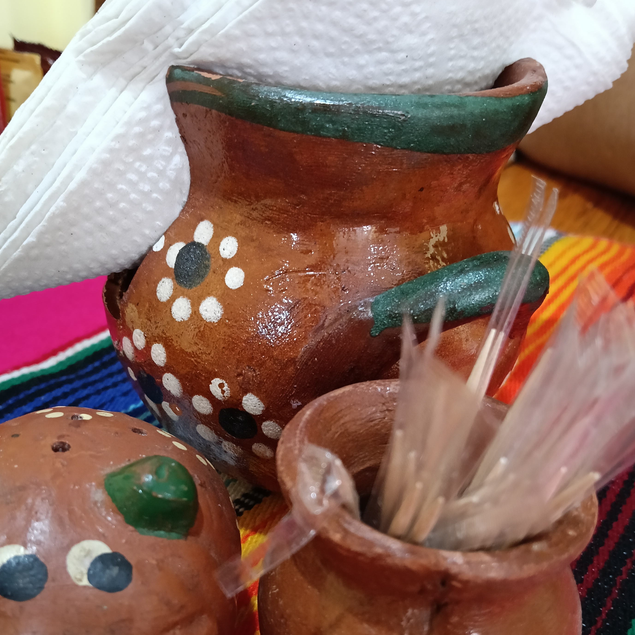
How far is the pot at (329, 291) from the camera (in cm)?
19.5
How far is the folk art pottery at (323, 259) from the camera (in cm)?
19.5
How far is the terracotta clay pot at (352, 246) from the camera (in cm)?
19.5
